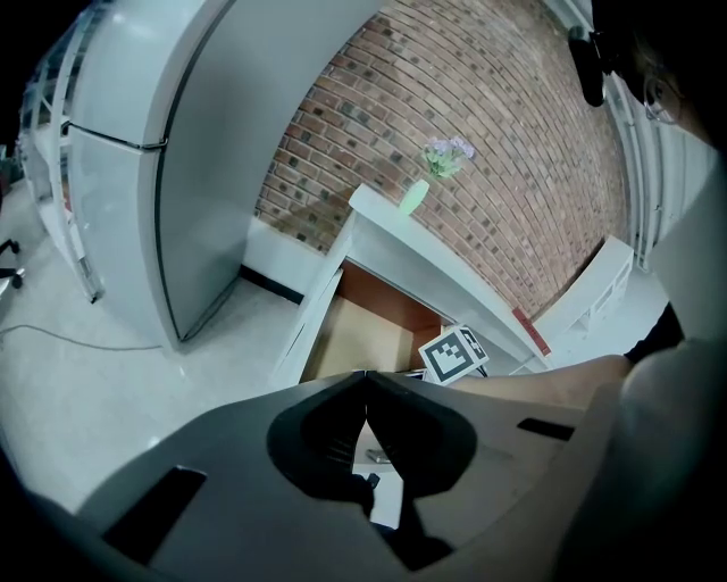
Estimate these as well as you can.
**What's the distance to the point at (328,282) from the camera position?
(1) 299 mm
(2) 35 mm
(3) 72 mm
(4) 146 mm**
1

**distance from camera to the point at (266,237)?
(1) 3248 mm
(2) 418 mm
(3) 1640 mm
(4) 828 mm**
4

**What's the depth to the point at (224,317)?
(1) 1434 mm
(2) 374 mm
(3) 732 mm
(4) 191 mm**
3

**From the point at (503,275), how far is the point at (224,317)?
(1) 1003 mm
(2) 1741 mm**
2

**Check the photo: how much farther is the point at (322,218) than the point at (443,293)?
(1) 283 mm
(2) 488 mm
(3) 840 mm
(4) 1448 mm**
2

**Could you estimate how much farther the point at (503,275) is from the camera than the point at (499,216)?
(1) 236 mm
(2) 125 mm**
1

